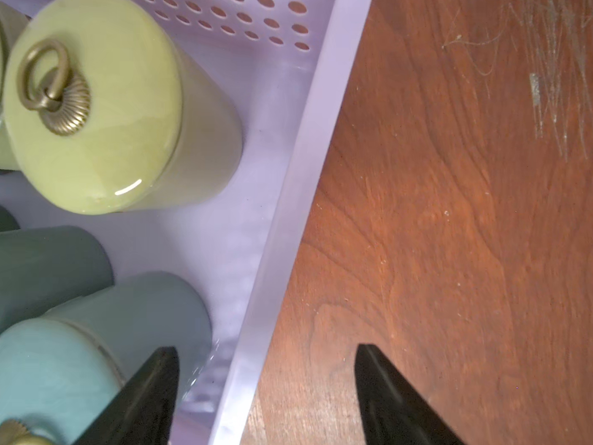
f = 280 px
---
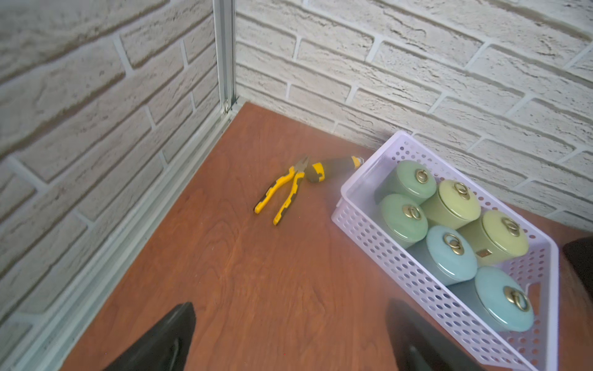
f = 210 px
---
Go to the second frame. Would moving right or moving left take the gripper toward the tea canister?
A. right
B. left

A

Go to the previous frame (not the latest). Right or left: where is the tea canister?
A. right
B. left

B

